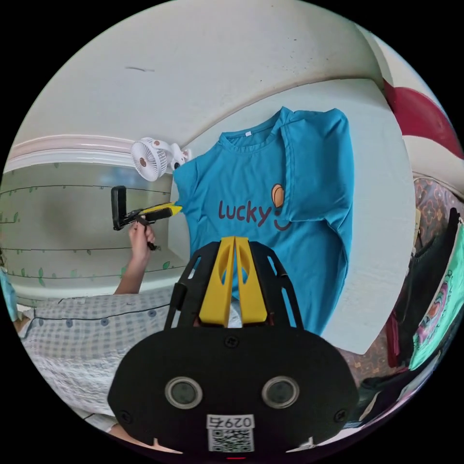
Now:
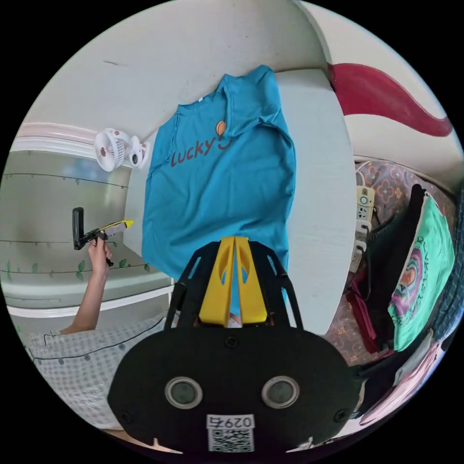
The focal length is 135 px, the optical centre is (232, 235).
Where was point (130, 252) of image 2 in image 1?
[174, 255]
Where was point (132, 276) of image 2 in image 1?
[174, 277]
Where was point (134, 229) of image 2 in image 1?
[179, 235]
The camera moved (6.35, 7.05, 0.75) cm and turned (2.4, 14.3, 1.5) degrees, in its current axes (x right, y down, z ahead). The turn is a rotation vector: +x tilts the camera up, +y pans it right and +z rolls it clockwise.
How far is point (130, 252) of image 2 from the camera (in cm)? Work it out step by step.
In image 1: (174, 255)
Lens distortion: too large to triangulate
Depth: about 71.4 cm
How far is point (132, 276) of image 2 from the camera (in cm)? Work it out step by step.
In image 1: (174, 277)
Lens distortion: too large to triangulate
Depth: about 73.3 cm
